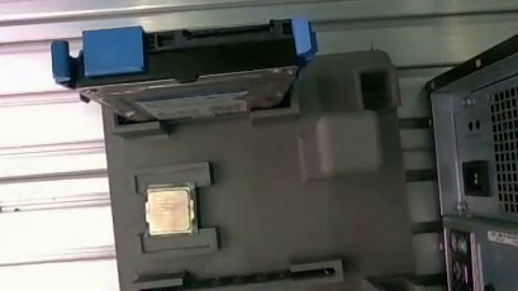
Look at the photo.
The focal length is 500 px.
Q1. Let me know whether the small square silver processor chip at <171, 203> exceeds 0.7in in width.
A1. Yes.

